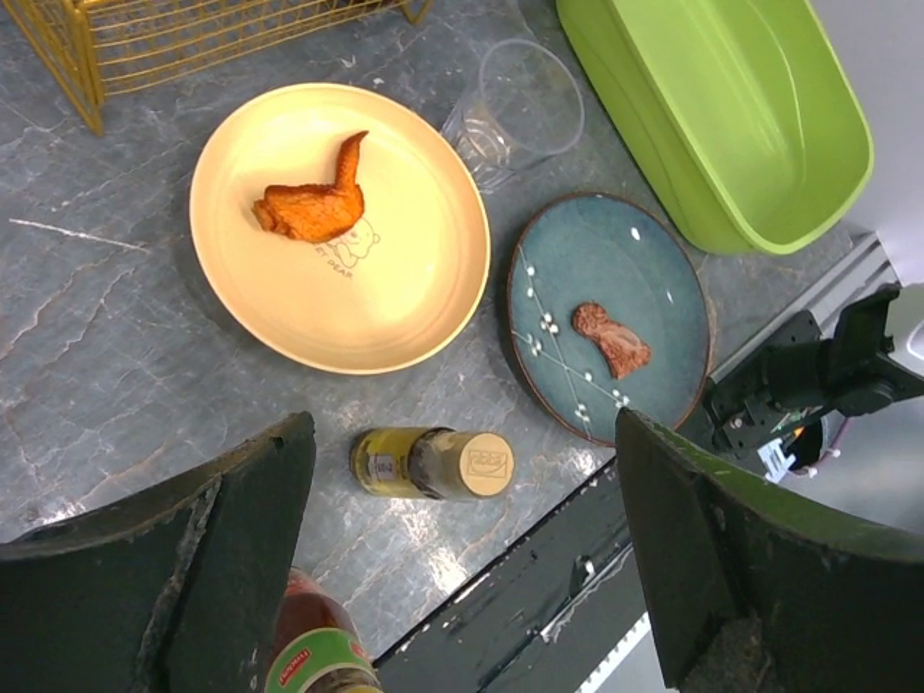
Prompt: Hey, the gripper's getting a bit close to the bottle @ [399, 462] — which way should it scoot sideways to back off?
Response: right

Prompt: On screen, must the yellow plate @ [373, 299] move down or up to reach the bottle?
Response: down

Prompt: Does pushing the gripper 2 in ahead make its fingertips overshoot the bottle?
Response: no

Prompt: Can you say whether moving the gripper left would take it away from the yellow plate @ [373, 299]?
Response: no

